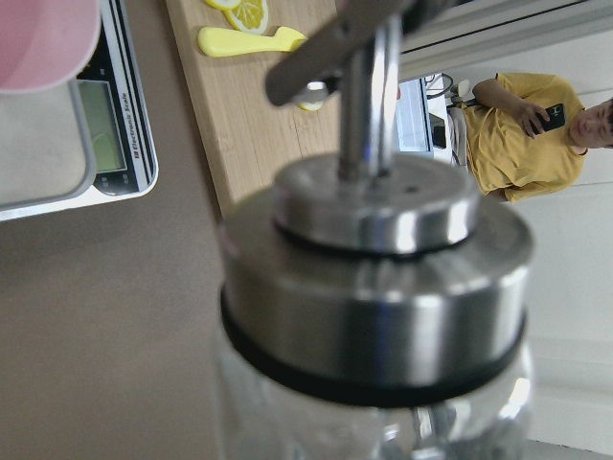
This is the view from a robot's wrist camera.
> Quick one: depth of pixel x=452, y=351?
~20.9 cm.
> Straight-line distance, pixel x=281, y=73 to pixel x=567, y=151?
~187.1 cm.
> How far from pixel x=79, y=243 is pixel x=27, y=117?
~8.5 cm.
> Which is closer: pixel x=174, y=436, pixel x=281, y=73?
Pixel x=281, y=73.
> If I'm looking through this camera, how far away is pixel x=567, y=151?
~173.2 cm.
> Is pixel x=27, y=117 set back farther from the camera than pixel x=79, y=243?
No.
